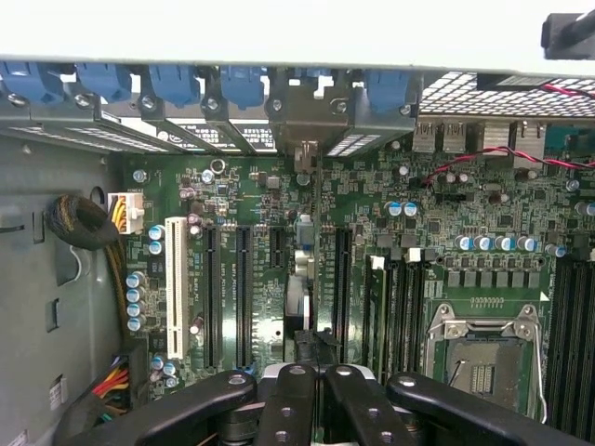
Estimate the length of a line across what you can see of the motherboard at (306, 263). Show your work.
Real span ~ 27.4 cm
Edge pixels: (127, 254), (555, 276)
Apparent span = sqrt((555 - 127)**2 + (276 - 254)**2) = 429 px
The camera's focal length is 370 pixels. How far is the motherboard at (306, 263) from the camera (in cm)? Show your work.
Distance = focal length * real span / apparent span = 370 * 27.4 / 429 = 23.6 cm
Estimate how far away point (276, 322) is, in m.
0.234
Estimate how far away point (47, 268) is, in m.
0.167
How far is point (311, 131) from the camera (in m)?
0.128
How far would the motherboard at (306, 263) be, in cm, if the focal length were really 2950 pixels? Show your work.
Distance = focal length * real span / apparent span = 2950 * 27.4 / 429 = 188.4 cm
